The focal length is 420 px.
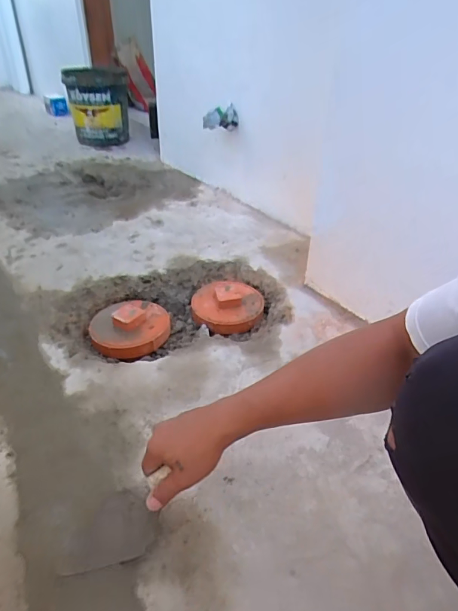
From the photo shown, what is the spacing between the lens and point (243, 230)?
1253mm

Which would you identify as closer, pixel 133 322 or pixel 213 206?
pixel 133 322

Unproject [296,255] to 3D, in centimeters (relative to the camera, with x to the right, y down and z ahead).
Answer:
(18.4, -13.6, 113.9)

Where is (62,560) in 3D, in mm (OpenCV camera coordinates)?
(-204, 312, 513)

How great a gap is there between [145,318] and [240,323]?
21.4cm

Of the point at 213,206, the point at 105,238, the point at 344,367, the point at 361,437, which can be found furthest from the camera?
the point at 213,206

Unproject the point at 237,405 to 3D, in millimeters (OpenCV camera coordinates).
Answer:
(10, 114, 481)

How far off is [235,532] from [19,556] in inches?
10.65

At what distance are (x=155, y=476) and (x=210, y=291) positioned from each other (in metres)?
0.57

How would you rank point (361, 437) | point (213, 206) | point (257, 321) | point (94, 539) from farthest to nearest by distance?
point (213, 206)
point (257, 321)
point (361, 437)
point (94, 539)

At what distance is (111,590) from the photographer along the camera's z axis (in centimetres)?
48.9

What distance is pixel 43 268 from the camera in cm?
108.3

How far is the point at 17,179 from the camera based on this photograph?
1647 mm

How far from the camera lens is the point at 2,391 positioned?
73.9 cm

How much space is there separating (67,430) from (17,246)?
0.71 metres

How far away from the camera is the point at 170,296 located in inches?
41.50

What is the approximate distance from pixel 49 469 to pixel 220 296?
20.16 inches

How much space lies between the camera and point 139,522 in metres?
0.55

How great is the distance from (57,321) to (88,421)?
31.5cm

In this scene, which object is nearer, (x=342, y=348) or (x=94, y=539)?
(x=342, y=348)

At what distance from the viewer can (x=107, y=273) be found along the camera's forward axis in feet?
3.49

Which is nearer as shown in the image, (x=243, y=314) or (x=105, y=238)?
(x=243, y=314)

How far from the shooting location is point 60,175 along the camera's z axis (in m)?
1.66
